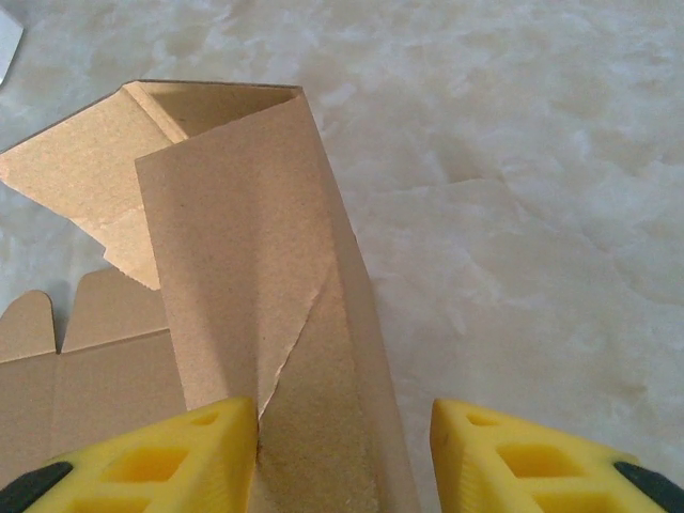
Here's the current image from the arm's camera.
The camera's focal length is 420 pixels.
**What's the camera's distance to the spot at pixel column 434, row 159 in cm? Leave out the unit.**
26.2

**How far from the spot at pixel column 311, row 386 is the spot at pixel column 327, row 412 in cm? Leave out the unit.**
0.6

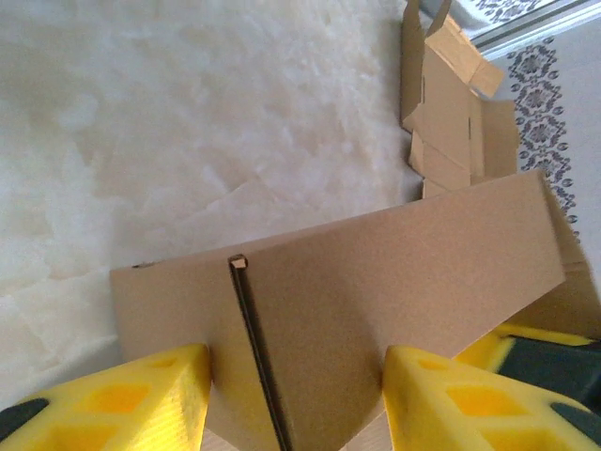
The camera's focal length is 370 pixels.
**What's the camera's distance to the spot at pixel column 194, row 334 in cm? Leave out the unit.**
9.6

**How far from the spot at pixel column 267, row 175 is the spot at pixel column 107, row 225 in cm? Leave out the unit.**
12.7

